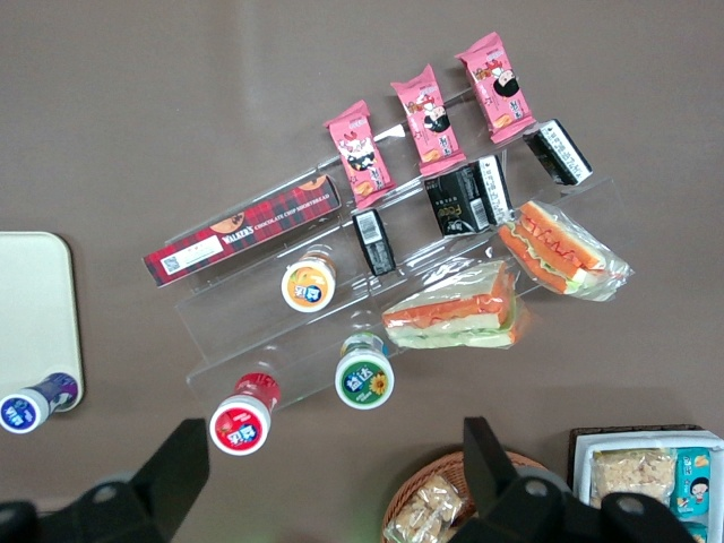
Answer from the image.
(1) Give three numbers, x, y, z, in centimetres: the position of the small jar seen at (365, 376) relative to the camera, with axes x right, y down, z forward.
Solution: (-0.1, 9.7, 40.5)
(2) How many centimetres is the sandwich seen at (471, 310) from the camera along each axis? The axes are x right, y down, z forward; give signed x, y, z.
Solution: (9.4, 3.5, 39.3)
